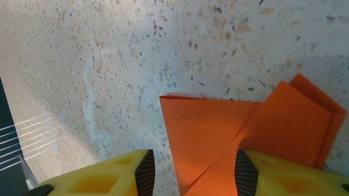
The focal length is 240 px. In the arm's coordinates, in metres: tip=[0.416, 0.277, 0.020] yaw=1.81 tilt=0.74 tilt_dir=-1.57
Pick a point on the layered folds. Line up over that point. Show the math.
Layered folds: at (210, 131)
Where the gripper would land: (212, 148)
Offset right in the image ≈ -0.001 m
Offset up in the image ≈ 0.008 m
Image right, in the arm's axes = (cos(yaw), sin(yaw)) = (cos(1.81), sin(1.81)) = (-0.237, 0.972)
Image up, in the arm's axes = (-sin(yaw), cos(yaw)) = (-0.972, -0.237)
Move = offset right × image right + offset up × image up = -0.001 × (-0.237, 0.972) + 0.008 × (-0.972, -0.237) = (-0.008, -0.003) m
New position = tip + move = (0.416, 0.277) + (-0.008, -0.003) = (0.408, 0.274) m
Distance to move = √((-0.008)² + (-0.003)²) = 0.009 m
Lined up to begin with (within 0.02 m)? 0.009 < 0.02, so yes
